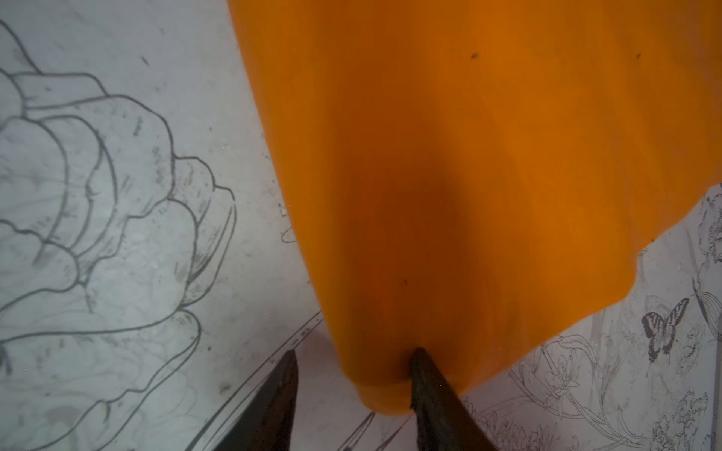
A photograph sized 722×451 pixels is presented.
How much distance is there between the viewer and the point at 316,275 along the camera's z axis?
0.346 ft

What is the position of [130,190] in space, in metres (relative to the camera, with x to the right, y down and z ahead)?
(-0.073, -0.009, 0.082)

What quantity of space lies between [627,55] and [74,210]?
0.28 m

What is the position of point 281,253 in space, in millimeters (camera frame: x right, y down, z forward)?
(-30, 12, 102)

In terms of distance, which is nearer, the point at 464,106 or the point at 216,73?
the point at 216,73

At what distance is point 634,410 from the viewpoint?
24.1 cm

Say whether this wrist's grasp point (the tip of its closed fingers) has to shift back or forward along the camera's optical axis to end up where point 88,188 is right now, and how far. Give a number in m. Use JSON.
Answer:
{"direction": "back", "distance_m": 0.017}

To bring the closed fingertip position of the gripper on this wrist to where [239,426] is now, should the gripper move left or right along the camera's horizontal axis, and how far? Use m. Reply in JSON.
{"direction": "left", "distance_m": 0.029}

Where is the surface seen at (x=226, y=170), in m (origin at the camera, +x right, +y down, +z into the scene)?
(-0.046, -0.017, 0.091)

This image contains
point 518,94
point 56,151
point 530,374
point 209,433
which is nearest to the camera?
point 56,151

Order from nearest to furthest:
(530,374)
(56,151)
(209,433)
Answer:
(56,151), (209,433), (530,374)

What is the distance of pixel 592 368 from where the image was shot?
0.20 meters

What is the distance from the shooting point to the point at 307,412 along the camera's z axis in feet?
0.37

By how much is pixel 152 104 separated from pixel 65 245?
0.158ft

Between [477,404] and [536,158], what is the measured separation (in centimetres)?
13.9

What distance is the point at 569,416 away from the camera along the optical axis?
197 mm

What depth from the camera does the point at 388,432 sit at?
13.2cm

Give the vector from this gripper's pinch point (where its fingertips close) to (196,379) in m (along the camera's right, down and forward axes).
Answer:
(-0.060, 0.005, 0.000)

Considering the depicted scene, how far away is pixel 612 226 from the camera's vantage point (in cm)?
15.0

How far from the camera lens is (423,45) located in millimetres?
104

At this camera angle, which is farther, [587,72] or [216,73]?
[587,72]

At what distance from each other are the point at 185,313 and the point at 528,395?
215 millimetres

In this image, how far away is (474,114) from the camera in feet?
0.37

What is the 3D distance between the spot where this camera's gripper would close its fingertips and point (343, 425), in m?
0.05

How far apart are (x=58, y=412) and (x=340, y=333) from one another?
9.4 centimetres

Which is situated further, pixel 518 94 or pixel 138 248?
pixel 518 94

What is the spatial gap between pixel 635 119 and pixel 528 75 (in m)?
0.11
